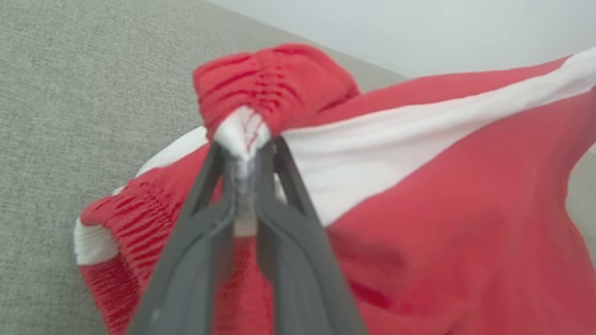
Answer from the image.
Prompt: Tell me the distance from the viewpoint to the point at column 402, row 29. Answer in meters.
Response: Roughly 0.618 m

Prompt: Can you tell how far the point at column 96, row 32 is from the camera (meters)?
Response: Roughly 0.238 m

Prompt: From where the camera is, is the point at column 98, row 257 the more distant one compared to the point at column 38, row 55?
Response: Nope

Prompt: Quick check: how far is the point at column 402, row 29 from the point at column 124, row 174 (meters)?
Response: Roughly 0.519 m

